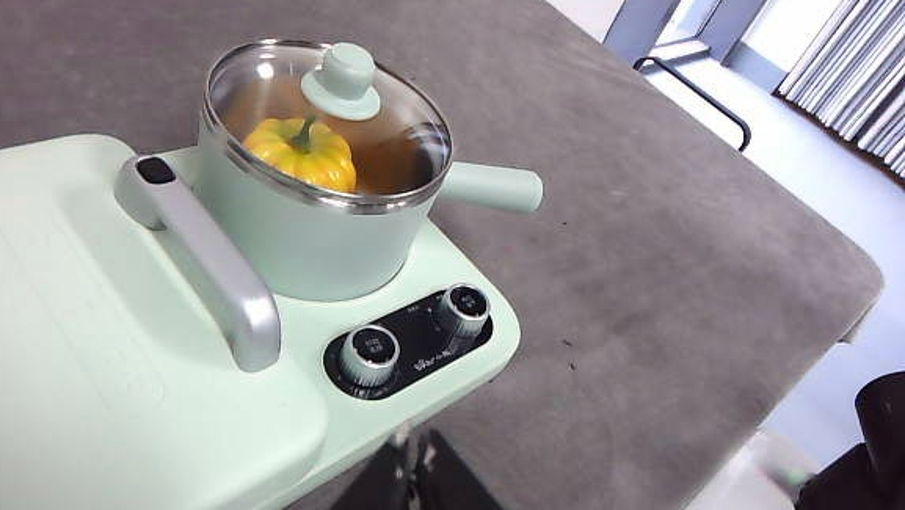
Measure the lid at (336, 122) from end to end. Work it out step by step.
True size ~ 15.5 cm
Edges: (204, 115), (446, 129)
Size in the image = sqrt((446 - 204)**2 + (129 - 115)**2) = 242 px
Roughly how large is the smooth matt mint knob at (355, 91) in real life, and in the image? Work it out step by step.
True size ~ 4.3 cm
Edges: (321, 61), (378, 111)
Size in the image = sqrt((378 - 321)**2 + (111 - 61)**2) = 76 px
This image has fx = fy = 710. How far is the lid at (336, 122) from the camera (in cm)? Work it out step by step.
Distance from the camera = focal length * true size / size in the image = 710 * 15.5 / 242 = 45.5 cm
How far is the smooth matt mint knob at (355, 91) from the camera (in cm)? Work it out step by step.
Distance from the camera = focal length * true size / size in the image = 710 * 4.3 / 76 = 40.2 cm
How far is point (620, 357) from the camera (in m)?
0.596
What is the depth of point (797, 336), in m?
0.696
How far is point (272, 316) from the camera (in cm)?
35.4
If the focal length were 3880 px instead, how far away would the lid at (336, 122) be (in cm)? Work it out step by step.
Distance from the camera = focal length * true size / size in the image = 3880 * 15.5 / 242 = 248.5 cm
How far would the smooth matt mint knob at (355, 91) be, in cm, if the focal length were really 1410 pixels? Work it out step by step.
Distance from the camera = focal length * true size / size in the image = 1410 * 4.3 / 76 = 79.8 cm
